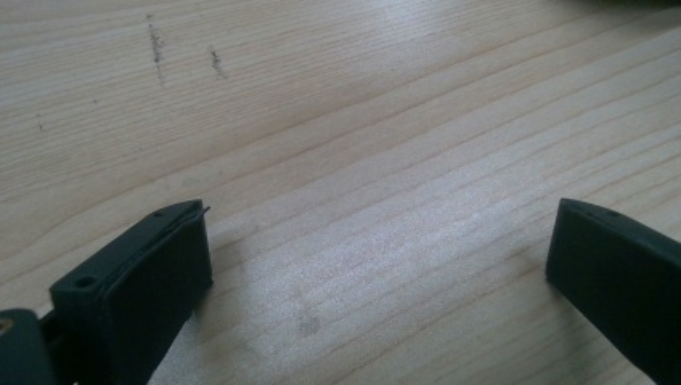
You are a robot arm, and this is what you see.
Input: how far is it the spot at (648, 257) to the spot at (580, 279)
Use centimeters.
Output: 1.7 cm
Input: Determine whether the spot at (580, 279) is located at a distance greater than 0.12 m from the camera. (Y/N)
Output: N
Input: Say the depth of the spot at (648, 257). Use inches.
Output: 2.3 in
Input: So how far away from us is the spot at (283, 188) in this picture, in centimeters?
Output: 11.0 cm
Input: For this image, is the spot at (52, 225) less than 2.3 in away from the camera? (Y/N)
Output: N
